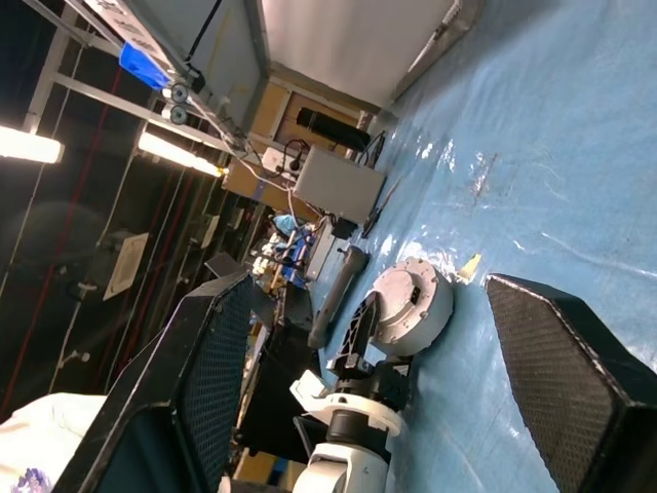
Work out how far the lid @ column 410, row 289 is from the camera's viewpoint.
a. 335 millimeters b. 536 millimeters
a
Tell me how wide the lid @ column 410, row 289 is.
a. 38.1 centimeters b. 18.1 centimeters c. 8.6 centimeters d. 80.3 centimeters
c
